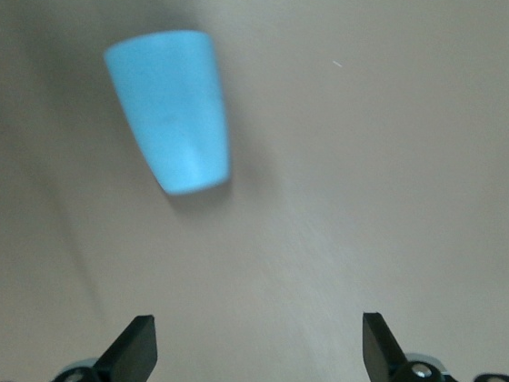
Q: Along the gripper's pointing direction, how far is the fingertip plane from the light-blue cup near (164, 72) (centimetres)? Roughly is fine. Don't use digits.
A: Eight centimetres
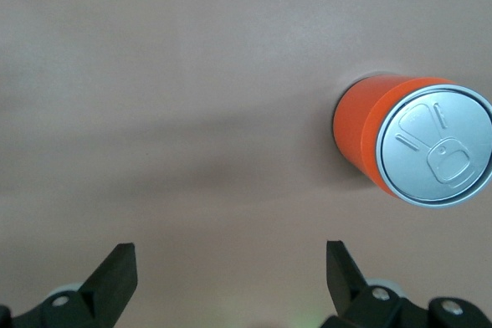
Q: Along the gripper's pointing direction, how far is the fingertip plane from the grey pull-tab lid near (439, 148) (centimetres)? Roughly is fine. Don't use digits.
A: Twenty-five centimetres
